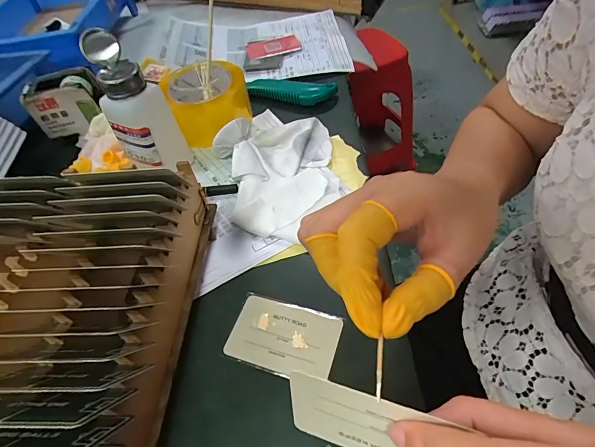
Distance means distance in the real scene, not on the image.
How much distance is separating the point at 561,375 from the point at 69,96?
0.578 m

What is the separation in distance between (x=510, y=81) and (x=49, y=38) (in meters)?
0.571

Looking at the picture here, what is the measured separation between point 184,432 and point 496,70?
2049 millimetres

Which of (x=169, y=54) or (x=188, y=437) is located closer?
(x=188, y=437)

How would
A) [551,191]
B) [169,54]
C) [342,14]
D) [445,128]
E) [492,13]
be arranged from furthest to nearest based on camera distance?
[492,13] → [445,128] → [342,14] → [169,54] → [551,191]

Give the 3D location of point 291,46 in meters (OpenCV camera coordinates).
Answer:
(-0.010, -0.279, 0.581)

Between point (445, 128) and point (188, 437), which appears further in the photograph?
point (445, 128)

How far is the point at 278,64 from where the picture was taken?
55.3cm

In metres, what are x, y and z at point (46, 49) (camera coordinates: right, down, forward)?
(-0.339, -0.235, 0.496)

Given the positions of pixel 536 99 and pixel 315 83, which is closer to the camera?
pixel 536 99

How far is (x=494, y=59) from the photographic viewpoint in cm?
181.3

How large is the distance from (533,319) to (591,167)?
0.539 ft

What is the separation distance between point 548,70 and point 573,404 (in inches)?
10.10

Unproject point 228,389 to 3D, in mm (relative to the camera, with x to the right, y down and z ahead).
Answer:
(-51, 123, 271)

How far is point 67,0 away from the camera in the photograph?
0.659 m

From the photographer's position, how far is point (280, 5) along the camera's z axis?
26.48 inches

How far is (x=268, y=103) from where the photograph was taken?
0.498 m

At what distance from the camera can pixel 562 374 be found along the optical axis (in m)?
0.296

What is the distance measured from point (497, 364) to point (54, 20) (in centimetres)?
86.3

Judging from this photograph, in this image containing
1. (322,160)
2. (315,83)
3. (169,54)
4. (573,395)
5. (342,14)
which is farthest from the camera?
(342,14)

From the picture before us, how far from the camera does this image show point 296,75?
1.755ft

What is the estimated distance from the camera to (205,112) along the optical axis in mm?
433

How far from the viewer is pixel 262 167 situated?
0.402 metres
